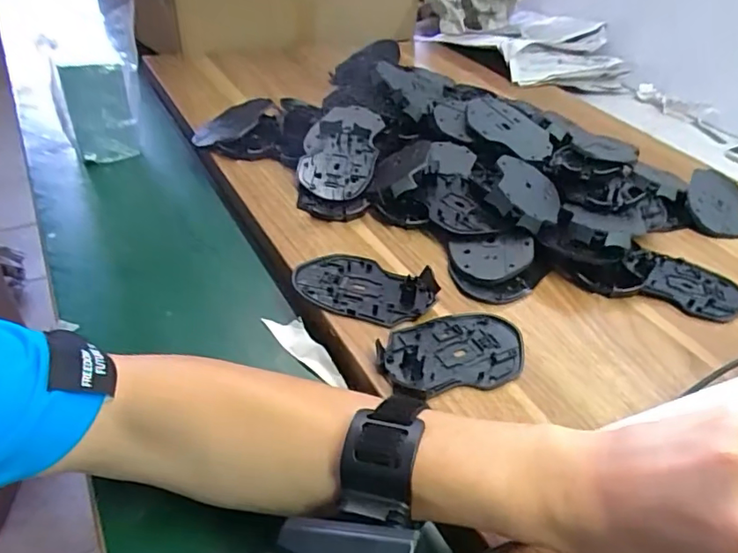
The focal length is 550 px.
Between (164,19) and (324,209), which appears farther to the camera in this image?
(164,19)

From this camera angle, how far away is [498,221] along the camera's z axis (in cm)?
50.1

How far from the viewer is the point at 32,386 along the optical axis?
258mm

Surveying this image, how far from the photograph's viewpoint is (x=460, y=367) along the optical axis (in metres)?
0.388

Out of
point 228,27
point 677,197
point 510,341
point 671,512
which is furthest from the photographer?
point 228,27

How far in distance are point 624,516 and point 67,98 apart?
63.8cm

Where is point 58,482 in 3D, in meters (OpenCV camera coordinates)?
(-0.617, 0.412, 1.092)

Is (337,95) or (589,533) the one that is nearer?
(589,533)

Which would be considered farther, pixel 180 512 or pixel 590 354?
pixel 590 354

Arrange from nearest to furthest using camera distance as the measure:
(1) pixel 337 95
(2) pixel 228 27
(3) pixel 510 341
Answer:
(3) pixel 510 341 < (1) pixel 337 95 < (2) pixel 228 27

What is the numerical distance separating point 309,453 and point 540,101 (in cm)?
79.3

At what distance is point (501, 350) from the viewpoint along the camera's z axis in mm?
405

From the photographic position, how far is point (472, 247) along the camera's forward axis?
49.2 centimetres

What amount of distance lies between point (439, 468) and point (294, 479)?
0.072 metres

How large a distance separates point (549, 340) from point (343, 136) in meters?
0.317

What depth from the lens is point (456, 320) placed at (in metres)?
0.427

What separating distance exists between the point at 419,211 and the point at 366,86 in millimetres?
281

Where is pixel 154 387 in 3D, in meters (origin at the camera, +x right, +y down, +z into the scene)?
(-0.113, 0.059, 0.290)

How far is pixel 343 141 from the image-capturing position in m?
0.601

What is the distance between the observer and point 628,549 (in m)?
0.210

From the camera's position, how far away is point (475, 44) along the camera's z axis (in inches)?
37.56

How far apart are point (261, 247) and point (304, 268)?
7.0cm

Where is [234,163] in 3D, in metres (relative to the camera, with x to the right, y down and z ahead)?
(-0.141, -0.118, 0.590)
